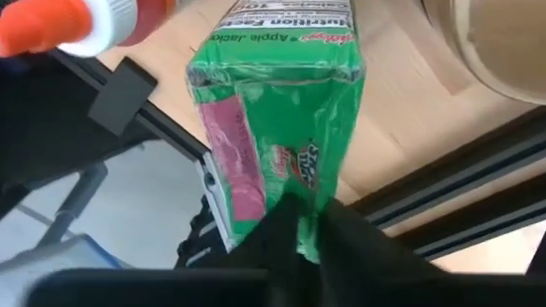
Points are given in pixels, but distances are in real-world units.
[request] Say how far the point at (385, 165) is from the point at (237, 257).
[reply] 18.6 cm
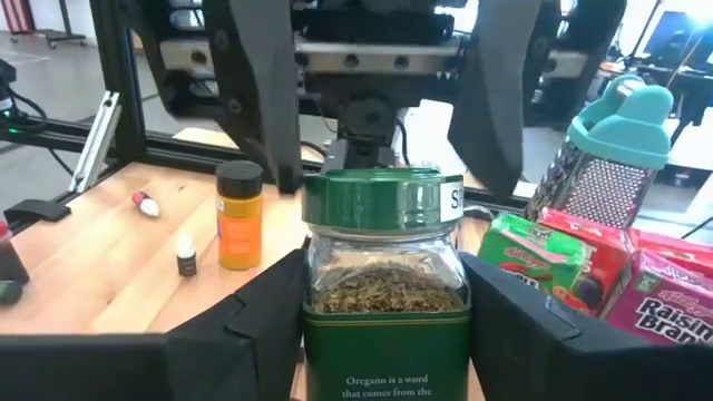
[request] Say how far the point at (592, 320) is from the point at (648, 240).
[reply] 34.4 cm
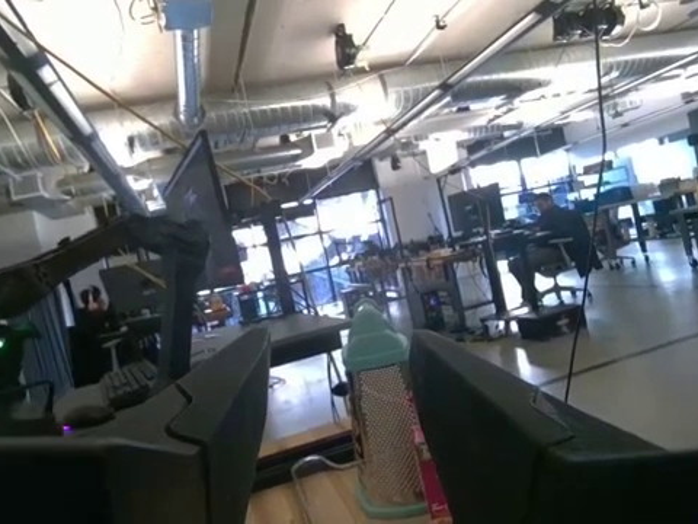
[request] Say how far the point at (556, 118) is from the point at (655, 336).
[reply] 276.8 cm
